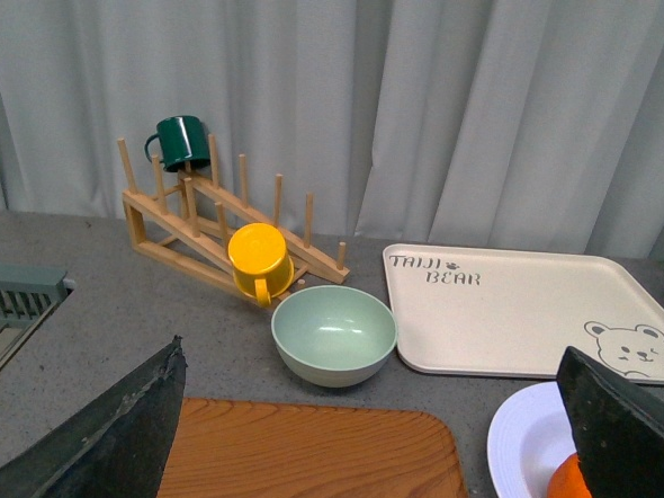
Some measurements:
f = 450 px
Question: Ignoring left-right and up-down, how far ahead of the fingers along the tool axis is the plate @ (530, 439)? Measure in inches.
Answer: ~7.9 inches.

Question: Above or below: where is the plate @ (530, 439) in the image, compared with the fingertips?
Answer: Below.

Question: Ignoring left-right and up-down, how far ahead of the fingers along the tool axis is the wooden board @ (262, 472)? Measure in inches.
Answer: ~6.7 inches.

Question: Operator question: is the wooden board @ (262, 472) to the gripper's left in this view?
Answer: Yes.

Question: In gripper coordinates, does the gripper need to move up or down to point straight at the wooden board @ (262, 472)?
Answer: Down.

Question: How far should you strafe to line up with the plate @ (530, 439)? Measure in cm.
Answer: 17.8 centimeters right.

